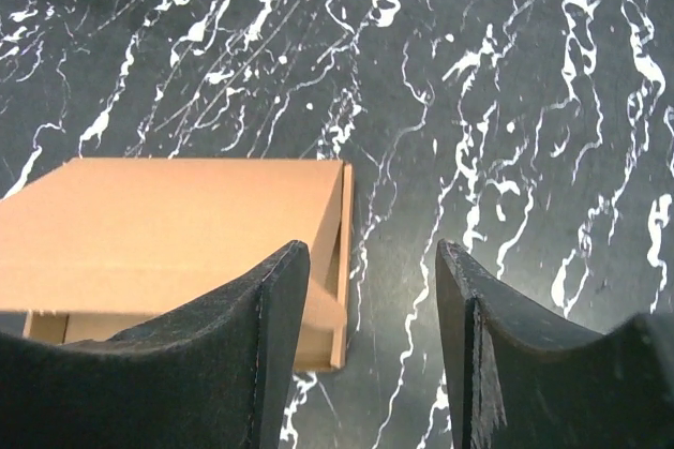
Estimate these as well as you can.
L/R offset to the cardboard seen at (125, 234) from the tips?
a: 12.1 centimeters to the left
b: 12.1 centimeters to the right

a

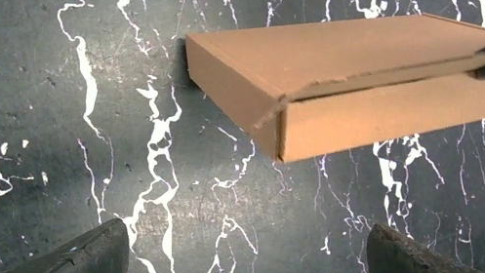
L/R offset to the cardboard seen at (334, 86) from the tips?
a: 3.7 centimeters to the left
b: 3.7 centimeters to the right

b

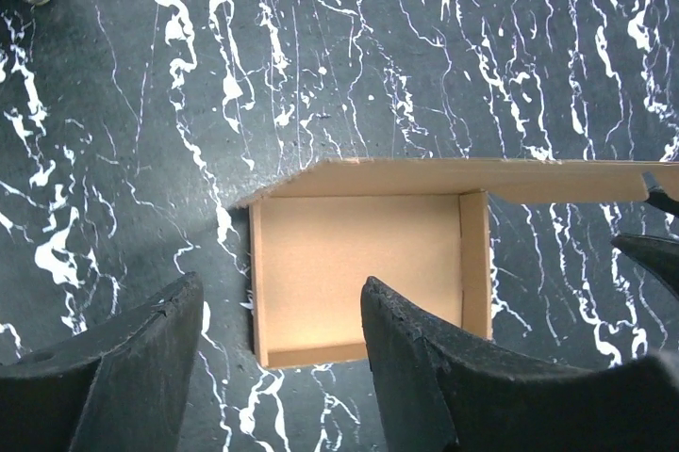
L/R offset to the box seen at (384, 218) from the tips?
a: 8.8 centimeters to the left
b: 8.8 centimeters to the right

b

